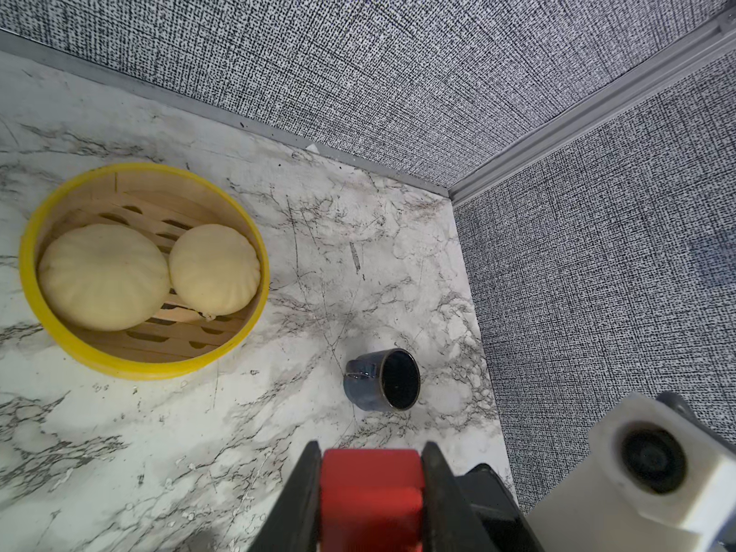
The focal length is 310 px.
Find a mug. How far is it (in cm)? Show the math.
Position in the image: (359, 387)
Endpoints: (344, 389), (420, 375)
Size in pixels = √((420 - 344)² + (389 - 375)²) = 77 px
Actual size ≈ 9.2 cm
Distance from the camera = focal length · actual size / size in pixels = 310 · 9.2 / 77 = 37.0 cm
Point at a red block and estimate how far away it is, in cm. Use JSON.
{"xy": [371, 497], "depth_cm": 7.8}
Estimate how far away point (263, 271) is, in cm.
29.2
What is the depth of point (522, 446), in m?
0.619
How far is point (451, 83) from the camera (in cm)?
45.1
